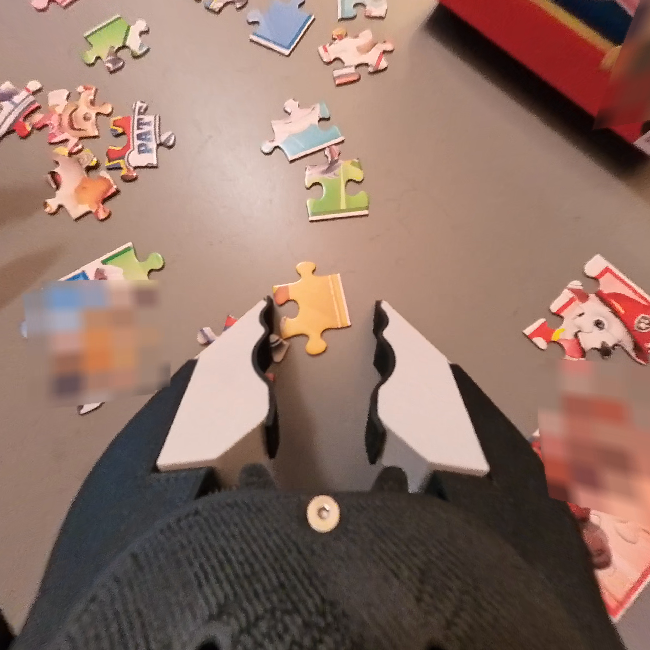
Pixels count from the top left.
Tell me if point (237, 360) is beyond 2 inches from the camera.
yes
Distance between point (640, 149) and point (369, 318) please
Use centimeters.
18.0 centimeters
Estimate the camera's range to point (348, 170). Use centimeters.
17.1 centimeters
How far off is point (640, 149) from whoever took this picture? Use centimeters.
15.4 centimeters
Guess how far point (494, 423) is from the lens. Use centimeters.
7.1 centimeters
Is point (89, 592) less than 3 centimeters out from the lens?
no
